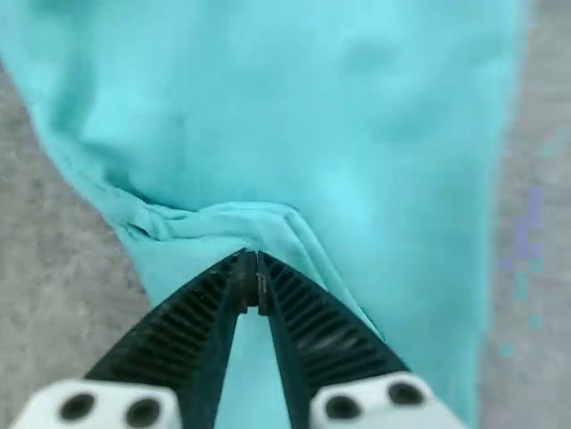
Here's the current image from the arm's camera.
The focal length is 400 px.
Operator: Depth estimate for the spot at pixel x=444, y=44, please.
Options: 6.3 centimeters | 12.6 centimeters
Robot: 12.6 centimeters
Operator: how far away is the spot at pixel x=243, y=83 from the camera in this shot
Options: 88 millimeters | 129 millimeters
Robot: 129 millimeters
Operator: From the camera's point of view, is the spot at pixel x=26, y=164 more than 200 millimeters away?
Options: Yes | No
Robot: No
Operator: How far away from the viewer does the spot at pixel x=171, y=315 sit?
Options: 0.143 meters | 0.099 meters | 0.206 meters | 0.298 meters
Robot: 0.099 meters
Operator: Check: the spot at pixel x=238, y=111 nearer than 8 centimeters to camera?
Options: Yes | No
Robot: No
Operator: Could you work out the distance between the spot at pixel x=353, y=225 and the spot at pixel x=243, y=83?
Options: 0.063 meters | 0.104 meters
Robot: 0.063 meters
